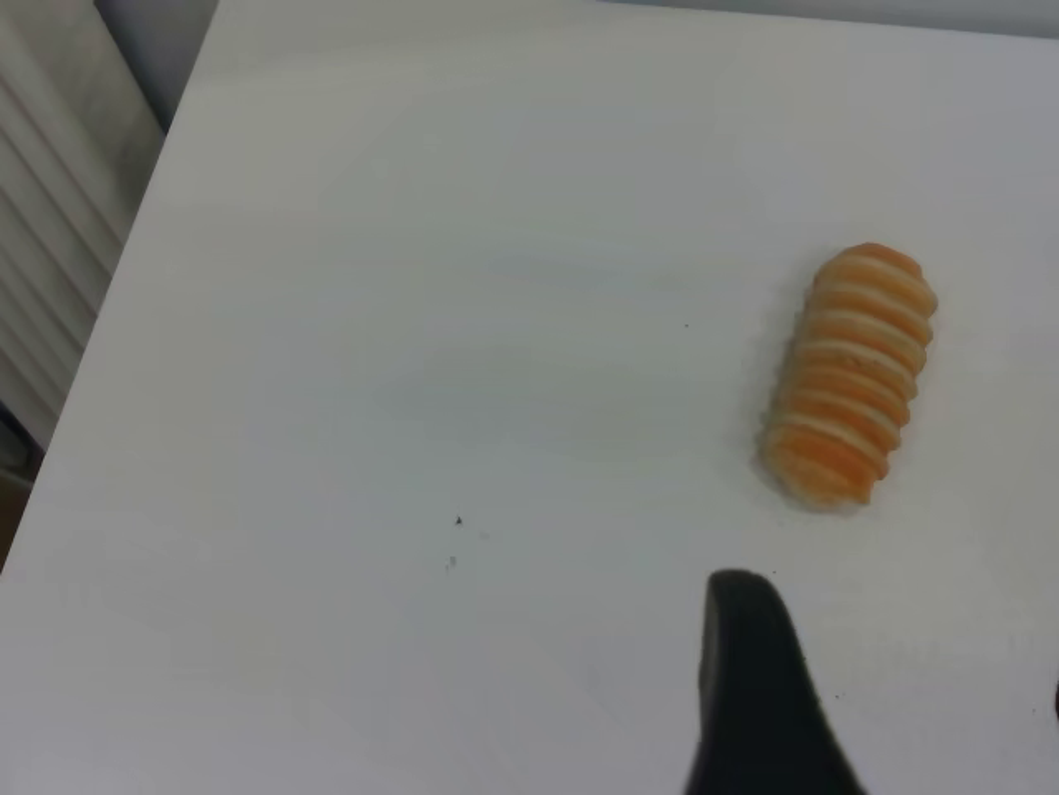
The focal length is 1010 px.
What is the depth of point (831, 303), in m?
0.51
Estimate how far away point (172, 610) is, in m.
0.48
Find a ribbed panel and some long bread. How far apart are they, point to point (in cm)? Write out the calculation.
Ribbed panel: at (60, 250), depth ≈ 72.6 cm
Long bread: at (849, 378), depth ≈ 48.3 cm
Offset in the image plane ≈ 49.7 cm
Depth offset = 72.6 - 48.3 = 24.3 cm
Distance = √(offset in the image plane² + depth offset²) = √(49.7² + 24.3²) = 55.3 cm
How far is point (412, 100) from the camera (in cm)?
62.2
